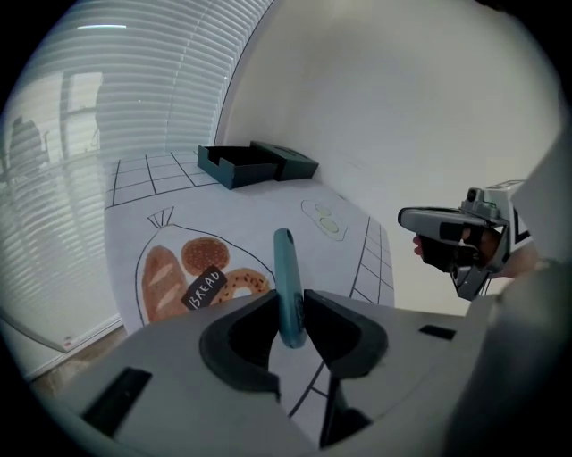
Guess how far point (281, 169) is from the lens. Tell me briefly. Looks like 34.5 cm.
What is the distance between the camera and the teal utility knife at (286, 286)? Tell me briefly. Depth: 9.9 cm.
Which object, point (259, 114) or point (180, 237), has more distance to the camera? Answer in a sentence. Point (259, 114) lies farther out.
How far does point (369, 272) lie from the point of view of this shot? Answer in a sentence. I'd estimate 21.7 cm.
Estimate the distance from the camera to point (209, 121). Answer in a sentence. The camera is 32.8 cm from point (209, 121).
What is the distance between the camera and point (287, 172)? Answer in a sentence. The camera is 37.0 cm from point (287, 172).
What depth would a depth sensor at the camera report for point (403, 229)? Tell me briefly. 41.6 cm.
How far apart, point to point, are point (180, 237) and the teal utility knife at (286, 286)? Tell me briefly. About 13.1 cm apart.
